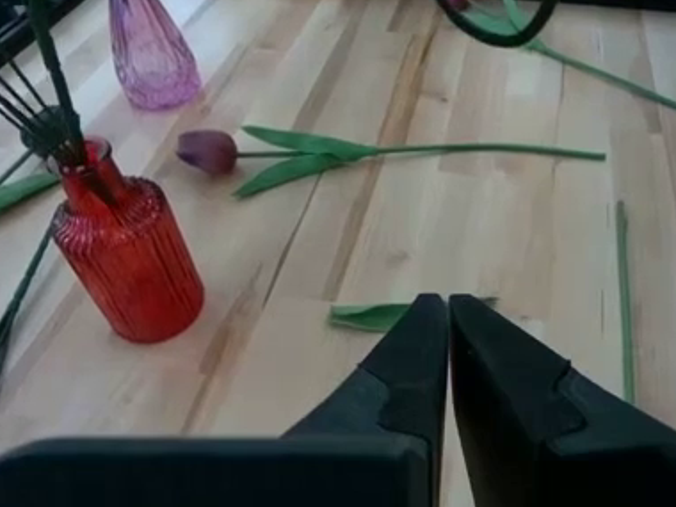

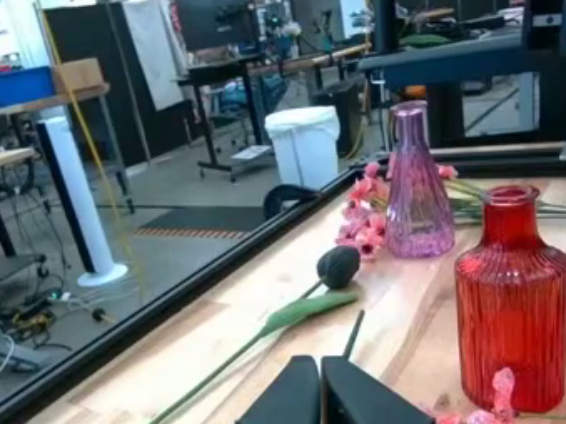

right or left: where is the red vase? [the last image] right
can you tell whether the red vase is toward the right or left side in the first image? left
